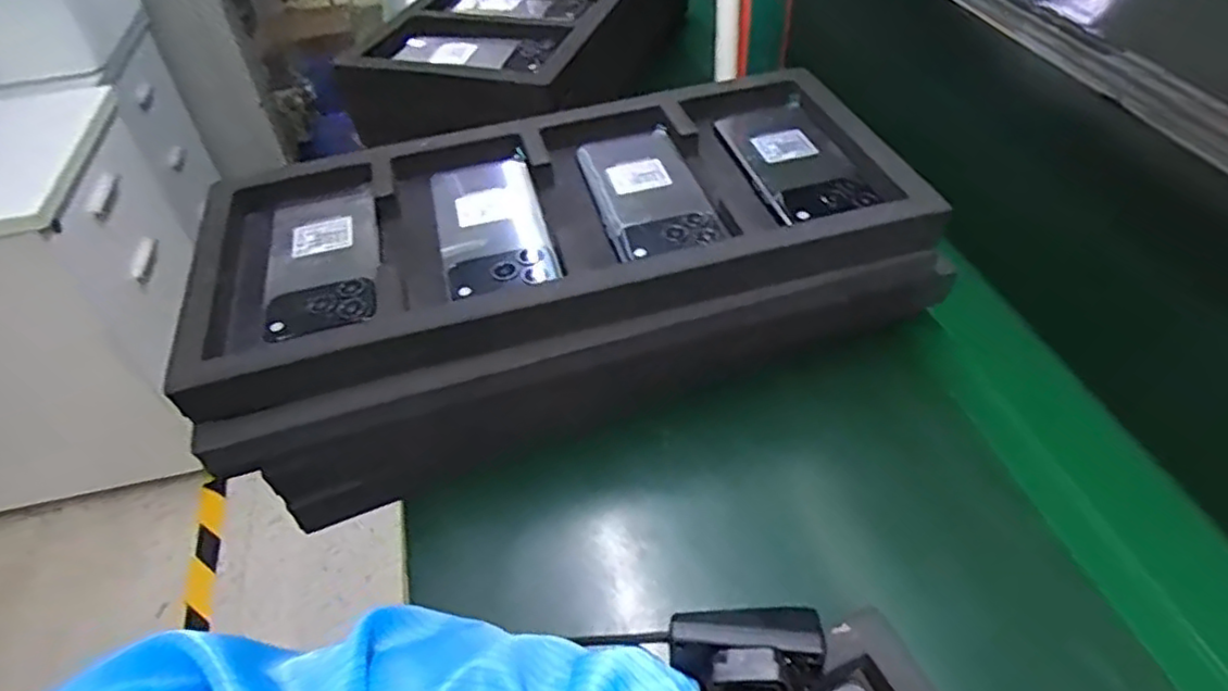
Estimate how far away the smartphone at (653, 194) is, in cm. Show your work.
Edge pixels: (628, 136), (674, 251)
Physical size across the line of sight ≈ 9.1 cm
Size in pixels = √((674 − 628)² + (251 − 136)²) = 124 px
Focal length ≈ 730 px
Depth = focal length × physical size ÷ size in pixels = 730 × 9.1 ÷ 124 = 53.6 cm
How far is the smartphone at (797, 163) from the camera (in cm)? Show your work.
Edge pixels: (715, 122), (881, 201)
Physical size across the line of sight ≈ 13.7 cm
Size in pixels = √((881 − 715)² + (201 − 122)²) = 184 px
Depth = focal length × physical size ÷ size in pixels = 730 × 13.7 ÷ 184 = 54.4 cm
